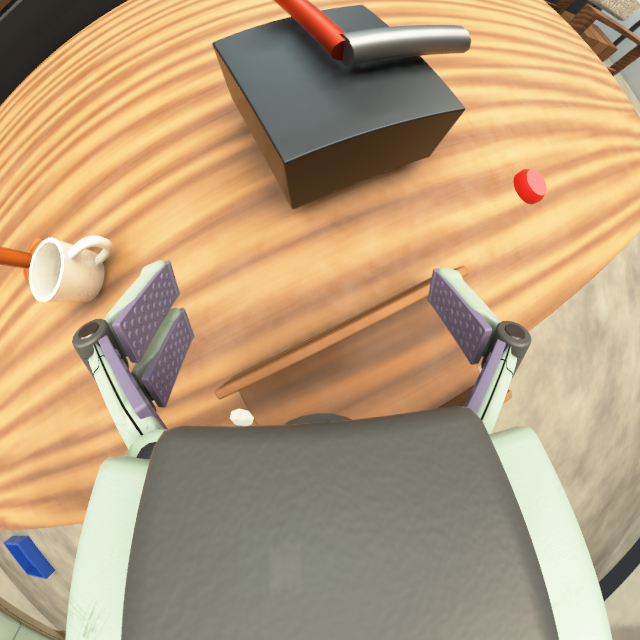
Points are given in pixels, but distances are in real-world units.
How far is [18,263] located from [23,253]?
16mm

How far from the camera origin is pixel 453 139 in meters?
0.280

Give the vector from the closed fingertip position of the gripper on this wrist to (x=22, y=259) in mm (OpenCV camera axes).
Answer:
(-384, -66, 96)

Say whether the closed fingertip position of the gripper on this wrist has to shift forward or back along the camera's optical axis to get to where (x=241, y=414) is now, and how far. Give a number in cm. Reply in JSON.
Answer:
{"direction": "back", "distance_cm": 10.6}

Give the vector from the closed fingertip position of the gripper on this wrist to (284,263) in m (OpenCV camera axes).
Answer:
(-0.028, -0.042, 0.146)

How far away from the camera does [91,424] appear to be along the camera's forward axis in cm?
27.4

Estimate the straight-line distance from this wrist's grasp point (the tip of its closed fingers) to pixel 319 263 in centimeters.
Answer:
15.3

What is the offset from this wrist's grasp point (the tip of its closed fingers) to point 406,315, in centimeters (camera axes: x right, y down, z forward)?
(8.6, 0.9, 12.5)

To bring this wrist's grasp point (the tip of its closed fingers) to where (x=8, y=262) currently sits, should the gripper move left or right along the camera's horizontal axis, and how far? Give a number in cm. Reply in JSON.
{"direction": "left", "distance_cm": 38.7}

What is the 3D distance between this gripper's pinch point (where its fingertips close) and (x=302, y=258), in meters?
0.154

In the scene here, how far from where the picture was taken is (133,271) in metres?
0.273

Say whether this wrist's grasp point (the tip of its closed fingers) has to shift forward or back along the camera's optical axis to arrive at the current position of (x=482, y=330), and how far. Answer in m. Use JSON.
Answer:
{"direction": "back", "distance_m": 0.039}

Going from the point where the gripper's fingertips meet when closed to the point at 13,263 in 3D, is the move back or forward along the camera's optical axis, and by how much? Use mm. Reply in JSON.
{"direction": "forward", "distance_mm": 83}

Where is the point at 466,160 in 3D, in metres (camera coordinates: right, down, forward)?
(0.177, -0.193, 0.281)

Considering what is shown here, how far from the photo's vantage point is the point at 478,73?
0.917 ft

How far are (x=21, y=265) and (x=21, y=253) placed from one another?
0.016 meters

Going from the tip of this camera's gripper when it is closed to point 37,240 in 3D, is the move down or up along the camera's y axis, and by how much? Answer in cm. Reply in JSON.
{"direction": "up", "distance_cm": 9.8}

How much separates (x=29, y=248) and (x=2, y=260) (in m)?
0.067

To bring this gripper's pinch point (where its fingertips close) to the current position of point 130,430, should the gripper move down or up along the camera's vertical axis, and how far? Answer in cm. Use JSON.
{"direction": "down", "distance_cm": 3.8}

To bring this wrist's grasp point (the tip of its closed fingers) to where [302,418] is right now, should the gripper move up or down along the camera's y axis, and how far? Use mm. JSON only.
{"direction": "down", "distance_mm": 23}
